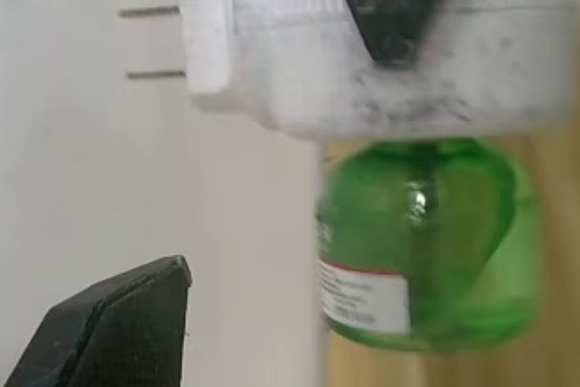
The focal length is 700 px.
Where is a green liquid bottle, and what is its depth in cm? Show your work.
Location: (429, 247)
Edge pixels: (424, 142), (437, 348)
Size in the image = sqrt((437 - 424)^2 + (348 - 142)^2) = 206 px
Actual size: about 3.5 cm
Depth = focal length * actual size / size in the image = 700 * 3.5 / 206 = 11.9 cm
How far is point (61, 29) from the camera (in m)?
0.263
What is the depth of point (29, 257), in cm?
22.4
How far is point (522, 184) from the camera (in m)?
0.122
